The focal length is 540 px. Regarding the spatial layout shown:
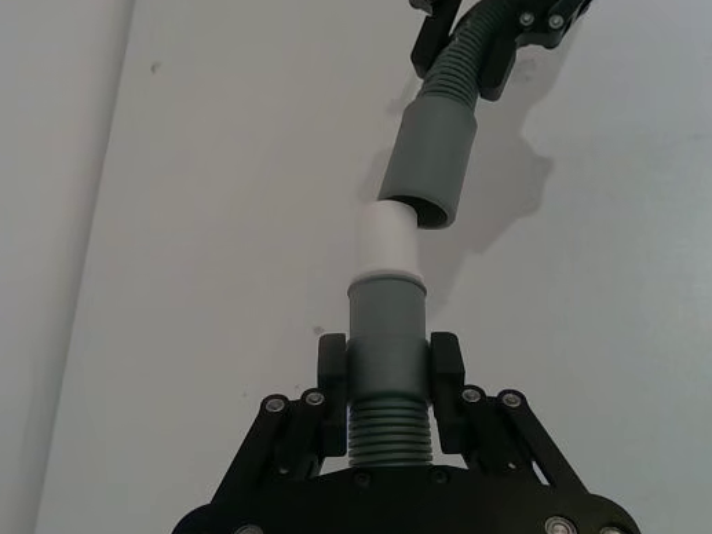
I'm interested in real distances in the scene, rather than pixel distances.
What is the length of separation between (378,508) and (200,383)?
0.564ft

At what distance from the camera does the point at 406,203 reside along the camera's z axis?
0.573 feet

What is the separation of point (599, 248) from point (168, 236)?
0.224m

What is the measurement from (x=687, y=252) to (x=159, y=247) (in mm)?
263

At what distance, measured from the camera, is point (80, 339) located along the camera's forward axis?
276mm

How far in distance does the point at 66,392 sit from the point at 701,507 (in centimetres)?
27.1

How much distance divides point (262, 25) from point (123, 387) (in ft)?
0.935

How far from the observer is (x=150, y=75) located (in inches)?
15.84

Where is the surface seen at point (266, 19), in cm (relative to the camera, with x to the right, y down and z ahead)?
(-6.7, -18.4, 41.1)

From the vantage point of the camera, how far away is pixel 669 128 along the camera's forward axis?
0.886 feet

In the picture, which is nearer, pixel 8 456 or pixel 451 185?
pixel 451 185

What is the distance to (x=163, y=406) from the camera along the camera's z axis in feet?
0.801

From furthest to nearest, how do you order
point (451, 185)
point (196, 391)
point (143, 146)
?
point (143, 146), point (196, 391), point (451, 185)

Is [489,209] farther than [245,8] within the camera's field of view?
No

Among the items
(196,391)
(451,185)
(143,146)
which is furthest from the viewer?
(143,146)

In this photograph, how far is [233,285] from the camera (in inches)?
10.83

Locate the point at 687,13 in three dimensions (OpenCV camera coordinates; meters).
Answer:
(0.188, -0.144, 0.304)

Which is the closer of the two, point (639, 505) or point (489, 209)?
point (639, 505)

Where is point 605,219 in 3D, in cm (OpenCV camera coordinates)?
(11.7, -2.2, 25.1)

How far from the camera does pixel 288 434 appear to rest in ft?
0.410

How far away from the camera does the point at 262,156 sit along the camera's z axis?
0.326 meters

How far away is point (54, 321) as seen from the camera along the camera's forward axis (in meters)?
0.287
